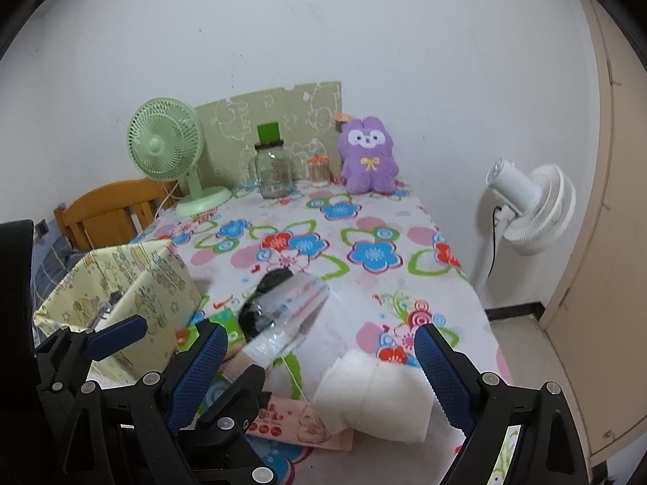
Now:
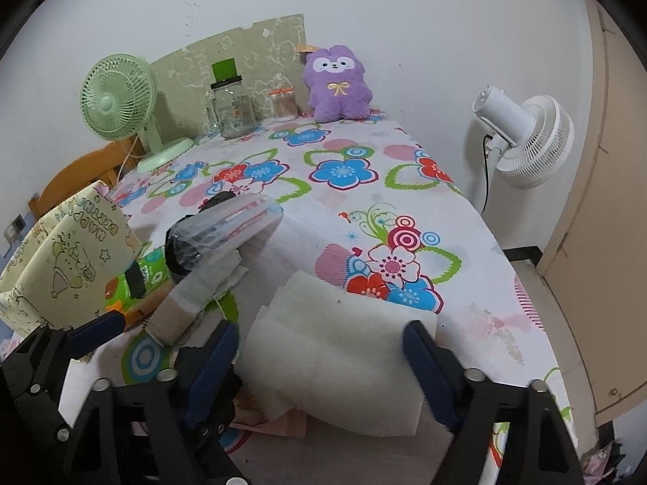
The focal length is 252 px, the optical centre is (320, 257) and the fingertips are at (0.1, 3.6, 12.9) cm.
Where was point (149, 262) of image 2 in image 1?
[220, 320]
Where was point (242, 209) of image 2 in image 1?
[302, 289]
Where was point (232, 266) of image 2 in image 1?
[294, 333]
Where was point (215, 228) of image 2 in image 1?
[286, 306]
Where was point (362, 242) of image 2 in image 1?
[389, 321]
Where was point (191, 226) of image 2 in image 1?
[268, 304]
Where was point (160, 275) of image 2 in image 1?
[236, 334]
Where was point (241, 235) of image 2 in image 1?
[304, 313]
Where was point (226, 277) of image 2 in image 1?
[289, 341]
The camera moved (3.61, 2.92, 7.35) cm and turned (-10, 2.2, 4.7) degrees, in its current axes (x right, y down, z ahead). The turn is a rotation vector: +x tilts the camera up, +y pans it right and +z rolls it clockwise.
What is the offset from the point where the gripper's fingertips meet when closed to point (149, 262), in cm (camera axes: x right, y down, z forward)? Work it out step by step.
Same point in image 1: (220, 320)
Lens distortion: too large to triangulate
Estimated depth ≈ 18.4 cm
Right of the camera ≈ -14.9 cm
Down from the camera ≈ 0.4 cm
From the fingertips = (right, down, depth) - fingertips = (-14.9, 0.4, 18.4) - (0.1, 3.6, 12.9) = (-15.0, -3.2, 5.5) cm
Between the fingers? no
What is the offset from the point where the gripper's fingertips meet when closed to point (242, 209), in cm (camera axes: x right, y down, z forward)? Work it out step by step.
Same point in image 1: (302, 289)
Lens distortion: too large to triangulate
Estimated depth ≈ 19.4 cm
Right of the camera ≈ -6.2 cm
Down from the camera ≈ -3.8 cm
From the fingertips = (right, down, depth) - fingertips = (-6.2, -3.8, 19.4) - (0.1, 3.6, 12.9) = (-6.3, -7.4, 6.5) cm
Between the fingers? no
